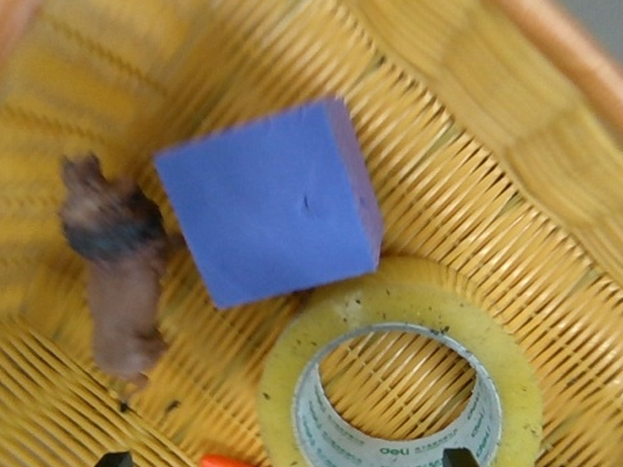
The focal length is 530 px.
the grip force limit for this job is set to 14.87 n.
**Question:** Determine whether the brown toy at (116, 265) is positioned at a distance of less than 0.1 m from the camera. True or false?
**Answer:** False.

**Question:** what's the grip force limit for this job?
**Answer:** the grip force limit is 14.87 n.

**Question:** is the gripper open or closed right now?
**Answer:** it's open, with its two dark tips far apart.

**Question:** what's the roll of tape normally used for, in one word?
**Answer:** sticking

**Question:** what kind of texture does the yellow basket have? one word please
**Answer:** woven

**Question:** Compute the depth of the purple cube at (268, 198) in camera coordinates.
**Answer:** 0.179 m.

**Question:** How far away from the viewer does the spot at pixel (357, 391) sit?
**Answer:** 0.248 m.

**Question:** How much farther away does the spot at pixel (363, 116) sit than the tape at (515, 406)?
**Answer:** 0.034 m.

